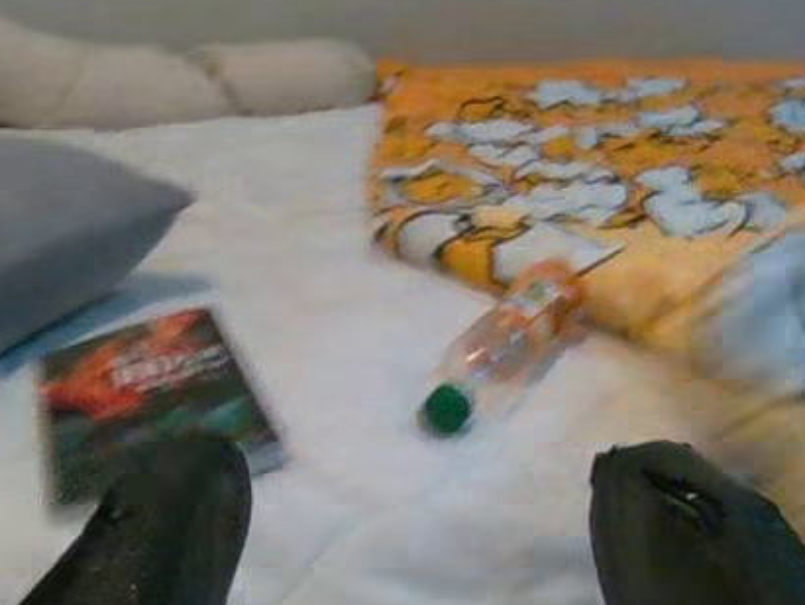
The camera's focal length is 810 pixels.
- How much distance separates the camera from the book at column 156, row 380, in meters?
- 0.559 meters
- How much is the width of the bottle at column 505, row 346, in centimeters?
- 5.5 centimeters
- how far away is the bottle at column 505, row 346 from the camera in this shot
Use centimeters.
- 54.6 centimeters
